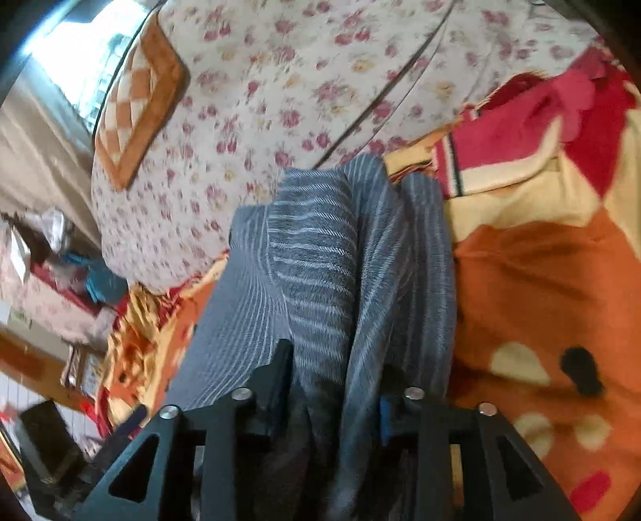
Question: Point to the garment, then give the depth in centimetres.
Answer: (333, 281), 10 cm

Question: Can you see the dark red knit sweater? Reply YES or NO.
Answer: NO

